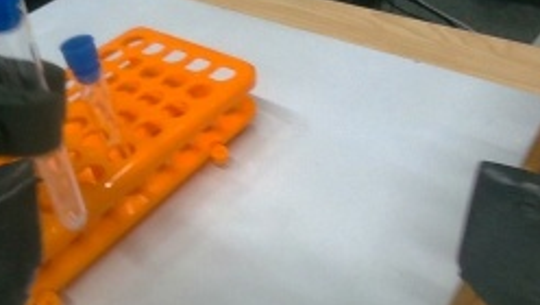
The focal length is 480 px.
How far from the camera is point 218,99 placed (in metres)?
0.291

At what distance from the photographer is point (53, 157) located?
16.1 centimetres

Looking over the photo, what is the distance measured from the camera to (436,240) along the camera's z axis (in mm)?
268

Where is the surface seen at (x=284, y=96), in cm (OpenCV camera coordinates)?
(0.9, -4.2, 36.8)

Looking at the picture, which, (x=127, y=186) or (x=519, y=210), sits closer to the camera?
(x=519, y=210)

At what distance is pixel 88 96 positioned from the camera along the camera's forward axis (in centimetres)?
22.7

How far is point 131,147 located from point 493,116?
0.239m

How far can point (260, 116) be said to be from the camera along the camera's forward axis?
1.154ft

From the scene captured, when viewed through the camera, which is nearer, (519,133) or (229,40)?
(519,133)

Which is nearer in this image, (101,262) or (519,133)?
(101,262)

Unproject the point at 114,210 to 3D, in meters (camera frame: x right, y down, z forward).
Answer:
(-0.089, 0.033, 0.261)

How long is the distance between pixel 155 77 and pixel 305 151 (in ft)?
0.380

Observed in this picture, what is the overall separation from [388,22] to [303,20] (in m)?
0.081

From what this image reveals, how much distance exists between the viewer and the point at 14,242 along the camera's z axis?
71 millimetres

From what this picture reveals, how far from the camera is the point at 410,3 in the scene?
1768mm

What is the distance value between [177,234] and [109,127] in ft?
0.249

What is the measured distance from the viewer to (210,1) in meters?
0.539

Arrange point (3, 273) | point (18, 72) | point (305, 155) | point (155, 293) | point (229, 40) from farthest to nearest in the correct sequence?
point (229, 40) → point (305, 155) → point (155, 293) → point (18, 72) → point (3, 273)

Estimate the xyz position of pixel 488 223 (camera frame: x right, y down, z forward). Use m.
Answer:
(0.036, 0.012, 0.085)

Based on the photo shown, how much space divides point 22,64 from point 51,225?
0.108 meters

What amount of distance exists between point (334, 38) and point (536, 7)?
4.944 ft

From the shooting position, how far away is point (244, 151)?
1.067 ft

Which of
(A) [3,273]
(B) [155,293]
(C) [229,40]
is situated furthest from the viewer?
(C) [229,40]
